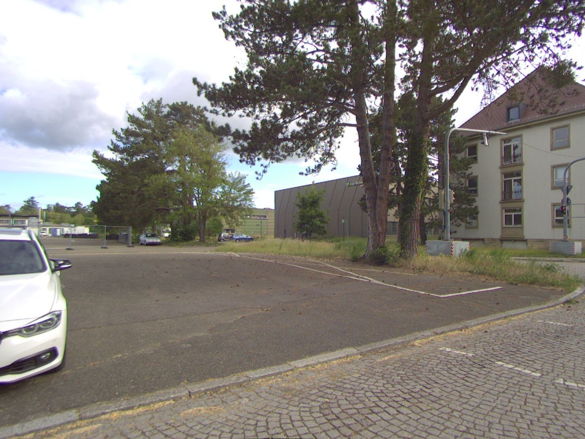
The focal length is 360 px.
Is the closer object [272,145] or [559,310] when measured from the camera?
[559,310]

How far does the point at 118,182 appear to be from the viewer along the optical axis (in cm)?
4093

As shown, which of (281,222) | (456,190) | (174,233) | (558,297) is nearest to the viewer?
(558,297)

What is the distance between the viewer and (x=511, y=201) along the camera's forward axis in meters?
37.5

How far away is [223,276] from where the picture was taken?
10.2 m

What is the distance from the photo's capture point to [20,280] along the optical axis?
12.6 feet

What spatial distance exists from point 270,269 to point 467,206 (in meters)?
31.1

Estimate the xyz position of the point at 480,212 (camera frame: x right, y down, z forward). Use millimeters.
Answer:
(20576, -784, 40099)

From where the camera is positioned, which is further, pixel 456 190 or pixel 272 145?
pixel 456 190

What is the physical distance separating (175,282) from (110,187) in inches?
1435

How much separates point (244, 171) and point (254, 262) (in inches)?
1149

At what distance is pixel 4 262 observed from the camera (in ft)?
14.8

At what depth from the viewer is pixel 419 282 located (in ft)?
32.9

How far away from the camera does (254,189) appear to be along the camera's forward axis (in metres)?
43.4

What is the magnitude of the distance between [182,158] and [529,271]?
38476mm

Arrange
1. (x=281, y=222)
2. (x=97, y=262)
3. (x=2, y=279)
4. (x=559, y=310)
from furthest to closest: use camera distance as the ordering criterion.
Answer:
(x=281, y=222) > (x=97, y=262) > (x=559, y=310) > (x=2, y=279)

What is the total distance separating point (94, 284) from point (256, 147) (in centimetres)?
644

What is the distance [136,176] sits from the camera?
41.8 m

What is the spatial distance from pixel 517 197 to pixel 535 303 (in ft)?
112

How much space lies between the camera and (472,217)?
41.1 m

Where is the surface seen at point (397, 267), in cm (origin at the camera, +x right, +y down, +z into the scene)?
(378, 166, 1307)

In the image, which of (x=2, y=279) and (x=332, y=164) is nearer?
(x=2, y=279)

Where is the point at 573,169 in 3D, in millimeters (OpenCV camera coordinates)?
(25225, -4345, 33273)
